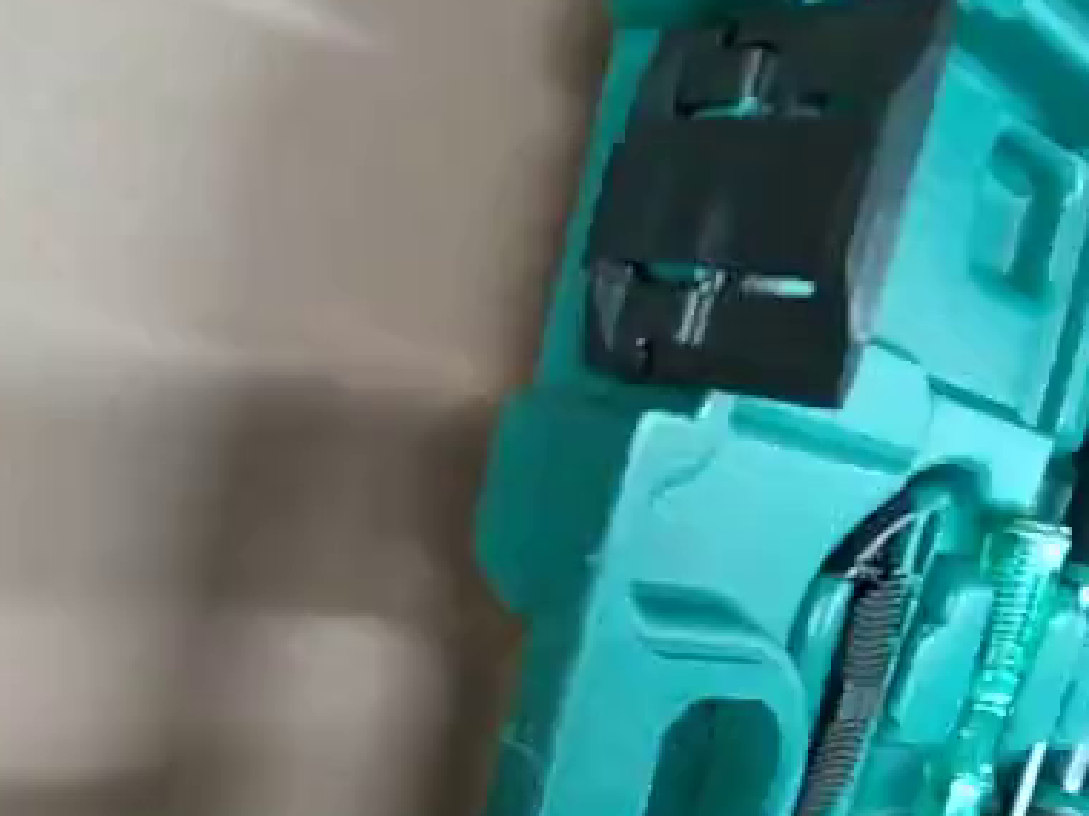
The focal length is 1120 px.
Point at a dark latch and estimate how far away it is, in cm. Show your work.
Position in the image: (772, 190)
Opposite edges: (699, 388), (806, 2)
Size in pixels = sqrt((806 - 699)**2 + (388 - 2)**2) = 401 px
Physical size ~ 4.7 cm
Distance from the camera = focal length * physical size / size in pixels = 1120 * 4.7 / 401 = 13.1 cm
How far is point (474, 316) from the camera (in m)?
0.185
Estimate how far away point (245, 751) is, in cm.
18.3
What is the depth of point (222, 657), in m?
0.177
